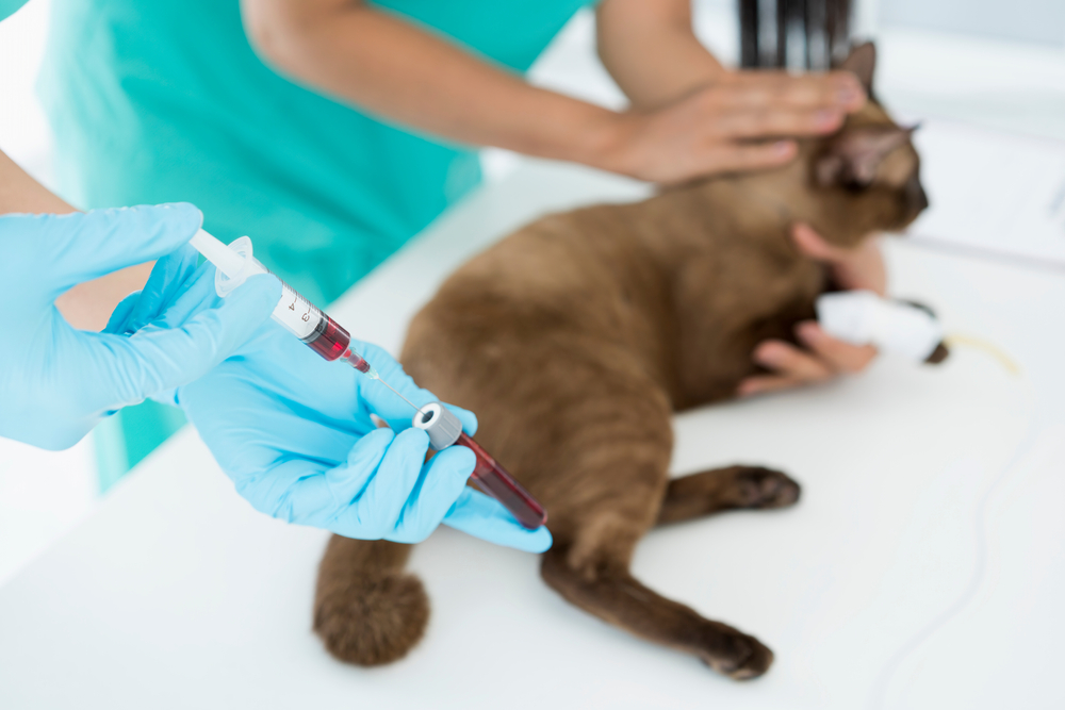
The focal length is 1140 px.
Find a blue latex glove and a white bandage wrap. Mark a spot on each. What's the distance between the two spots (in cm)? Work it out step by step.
Blue latex glove: at (329, 436), depth: about 48.8 cm
White bandage wrap: at (879, 323), depth: about 65.0 cm
Gap in the image plane: about 28.9 cm
Depth gap = 65.0 - 48.8 = 16.2 cm
Total distance = sqrt(gap in the image plane^2 + depth gap^2) = sqrt(28.9^2 + 16.2^2) = 33.1 cm
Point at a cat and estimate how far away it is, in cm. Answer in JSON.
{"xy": [625, 373], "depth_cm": 62.3}
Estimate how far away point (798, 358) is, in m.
0.66
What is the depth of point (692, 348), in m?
0.71
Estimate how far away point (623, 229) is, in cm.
71.6
